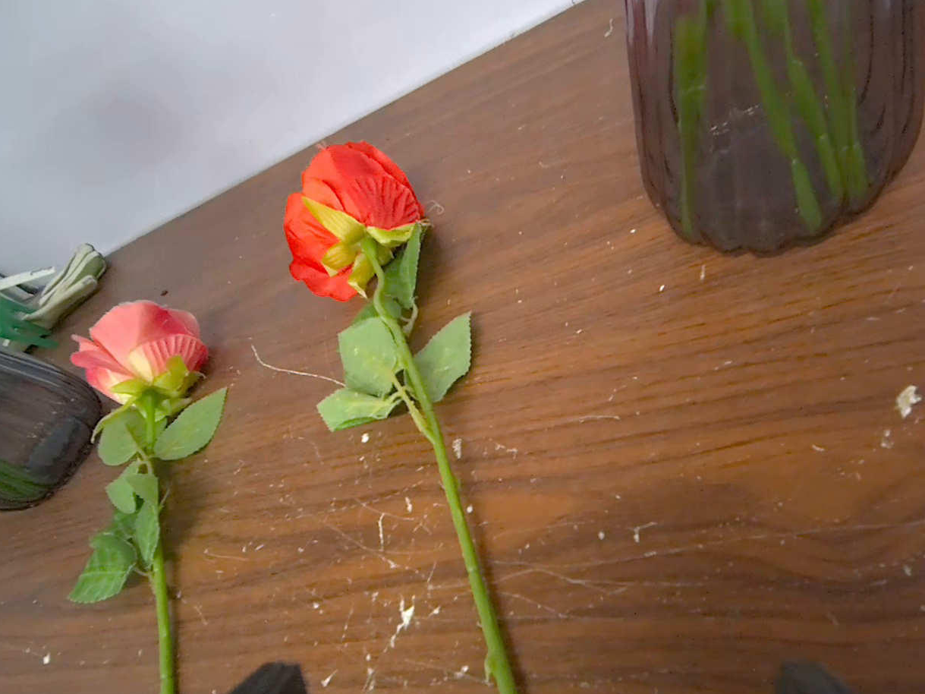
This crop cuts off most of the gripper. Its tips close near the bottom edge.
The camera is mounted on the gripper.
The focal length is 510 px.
Input: Depth to the thin leafy rose stem near [501, 673], please.
[A] 10 cm [B] 17 cm
Output: B
